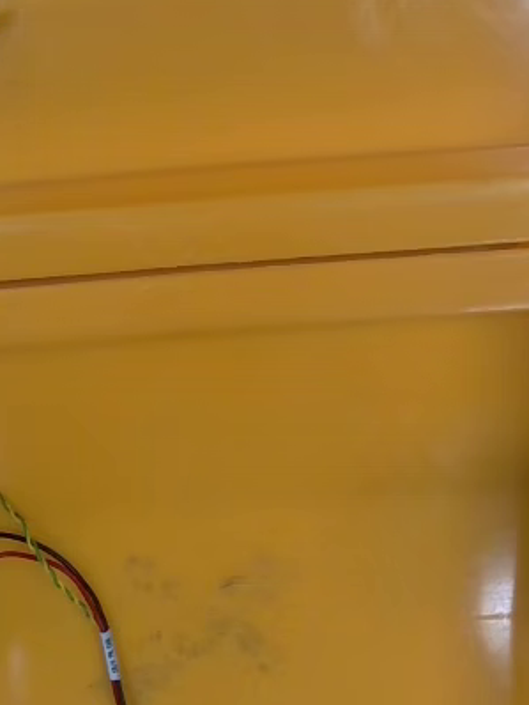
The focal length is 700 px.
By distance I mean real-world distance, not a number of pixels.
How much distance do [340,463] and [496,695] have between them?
128mm

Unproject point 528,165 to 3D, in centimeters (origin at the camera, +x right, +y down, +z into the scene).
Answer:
(6.8, -4.8, 19.3)

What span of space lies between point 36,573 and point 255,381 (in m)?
0.112

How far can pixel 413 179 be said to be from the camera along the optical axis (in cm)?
17.9

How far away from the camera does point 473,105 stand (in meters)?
0.222

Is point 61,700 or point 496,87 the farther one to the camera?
point 61,700

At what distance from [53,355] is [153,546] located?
0.081m

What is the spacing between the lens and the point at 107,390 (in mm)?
236

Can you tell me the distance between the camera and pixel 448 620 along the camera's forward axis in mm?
276

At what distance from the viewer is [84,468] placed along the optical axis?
0.244 meters

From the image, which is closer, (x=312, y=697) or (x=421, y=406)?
(x=421, y=406)

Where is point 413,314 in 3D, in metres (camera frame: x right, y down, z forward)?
(0.035, -0.009, 0.173)

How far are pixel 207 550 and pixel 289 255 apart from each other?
13.5cm

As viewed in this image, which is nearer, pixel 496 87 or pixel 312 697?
pixel 496 87

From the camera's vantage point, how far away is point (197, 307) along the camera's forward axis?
168 mm

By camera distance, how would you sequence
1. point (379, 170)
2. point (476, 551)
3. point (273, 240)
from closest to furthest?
point (273, 240) < point (379, 170) < point (476, 551)

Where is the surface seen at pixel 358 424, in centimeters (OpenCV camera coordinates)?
(3.2, 2.5, 24.9)

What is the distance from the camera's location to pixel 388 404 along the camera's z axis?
248 millimetres

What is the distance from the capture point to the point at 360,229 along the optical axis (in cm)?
16.6

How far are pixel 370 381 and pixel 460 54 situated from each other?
0.339ft

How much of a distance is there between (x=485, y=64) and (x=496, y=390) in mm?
104

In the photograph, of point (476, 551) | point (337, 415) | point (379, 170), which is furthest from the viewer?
point (476, 551)

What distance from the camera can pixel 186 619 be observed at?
0.265 metres
